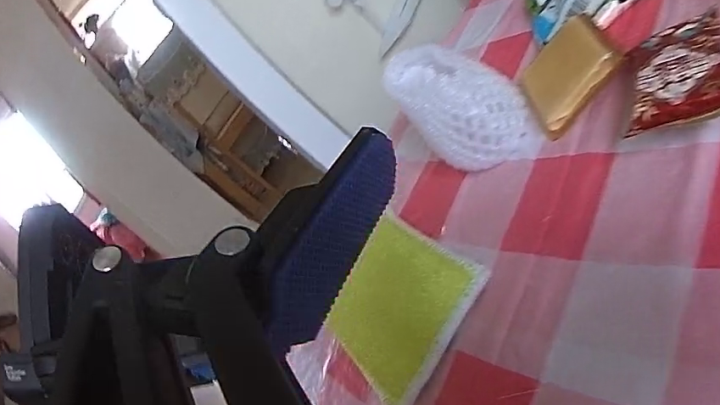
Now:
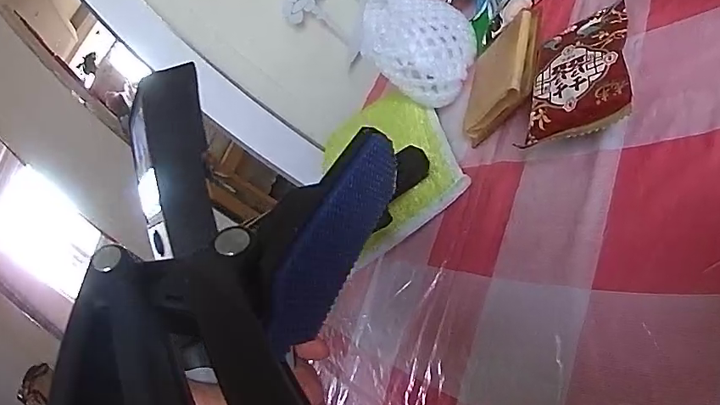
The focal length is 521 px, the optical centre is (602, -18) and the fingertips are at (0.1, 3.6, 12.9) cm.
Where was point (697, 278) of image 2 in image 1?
out of view
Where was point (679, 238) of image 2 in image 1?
out of view
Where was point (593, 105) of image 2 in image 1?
[701, 99]
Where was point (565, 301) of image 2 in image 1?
[667, 280]
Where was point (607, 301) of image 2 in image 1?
[712, 278]
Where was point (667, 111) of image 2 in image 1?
out of view
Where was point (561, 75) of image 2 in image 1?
[665, 72]
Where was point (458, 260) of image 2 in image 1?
[539, 245]
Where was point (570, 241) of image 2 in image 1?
[670, 224]
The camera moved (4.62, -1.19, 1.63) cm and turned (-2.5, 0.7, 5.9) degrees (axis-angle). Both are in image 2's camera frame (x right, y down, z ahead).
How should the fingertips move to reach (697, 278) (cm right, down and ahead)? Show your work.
Match in image 1: out of view, so can't triangulate
Depth ≈ 13.6 cm
Right of the camera ≈ 2.8 cm
Down from the camera ≈ 8.9 cm
From the fingertips = (right, down, depth) − fingertips = (2.8, 8.9, 13.6) − (0.1, 3.6, 12.9) = (2.7, 5.3, 0.7) cm
Would the fingertips close on that exact spot? no
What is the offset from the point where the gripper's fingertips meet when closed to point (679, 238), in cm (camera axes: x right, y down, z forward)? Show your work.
Match in image 1: out of view, so can't triangulate
Depth ≈ 15.0 cm
Right of the camera ≈ 2.4 cm
Down from the camera ≈ 8.1 cm
From the fingertips = (right, down, depth) − fingertips = (2.4, 8.1, 15.0) − (0.1, 3.6, 12.9) = (2.3, 4.5, 2.1) cm
Would the fingertips close on that exact spot? no
